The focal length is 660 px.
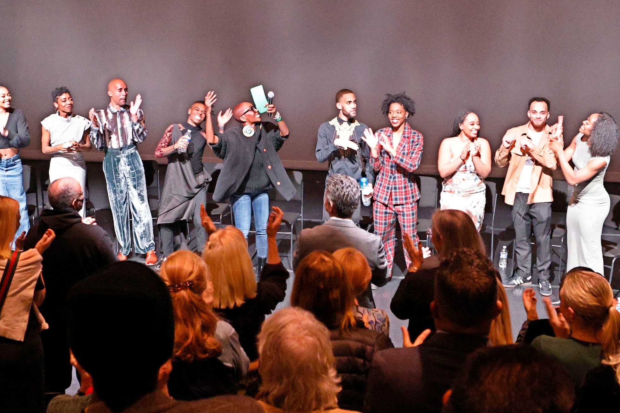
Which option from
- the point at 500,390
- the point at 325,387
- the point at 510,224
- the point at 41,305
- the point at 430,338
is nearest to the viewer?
the point at 500,390

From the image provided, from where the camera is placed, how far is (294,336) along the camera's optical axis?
1725mm

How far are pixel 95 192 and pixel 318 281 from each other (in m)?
6.45

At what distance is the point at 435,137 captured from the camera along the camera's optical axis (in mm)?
7652

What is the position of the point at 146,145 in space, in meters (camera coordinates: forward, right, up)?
(8.20, -2.05, 0.77)

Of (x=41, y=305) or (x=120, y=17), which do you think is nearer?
(x=41, y=305)

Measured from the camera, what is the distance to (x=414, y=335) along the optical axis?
9.77 feet

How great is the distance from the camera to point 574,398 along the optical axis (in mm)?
1250

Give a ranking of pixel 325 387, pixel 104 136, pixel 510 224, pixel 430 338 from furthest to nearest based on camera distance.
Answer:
1. pixel 510 224
2. pixel 104 136
3. pixel 430 338
4. pixel 325 387

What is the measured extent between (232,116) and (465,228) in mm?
4813

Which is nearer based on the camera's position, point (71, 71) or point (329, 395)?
point (329, 395)

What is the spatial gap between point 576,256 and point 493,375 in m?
4.52

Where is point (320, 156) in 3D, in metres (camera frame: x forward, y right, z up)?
(6.02, 0.09, 0.45)

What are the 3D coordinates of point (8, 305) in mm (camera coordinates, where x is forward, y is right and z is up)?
(2615, -1215, -402)

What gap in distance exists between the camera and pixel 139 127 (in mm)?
6093

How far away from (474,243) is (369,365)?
1107 millimetres

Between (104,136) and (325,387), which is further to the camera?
(104,136)

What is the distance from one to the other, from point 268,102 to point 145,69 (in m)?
2.13

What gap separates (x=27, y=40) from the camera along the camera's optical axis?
8.25 m

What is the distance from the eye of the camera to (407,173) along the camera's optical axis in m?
5.92

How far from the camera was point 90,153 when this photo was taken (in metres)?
8.29

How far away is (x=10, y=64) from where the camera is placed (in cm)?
834

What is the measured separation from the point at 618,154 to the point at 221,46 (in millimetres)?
4577
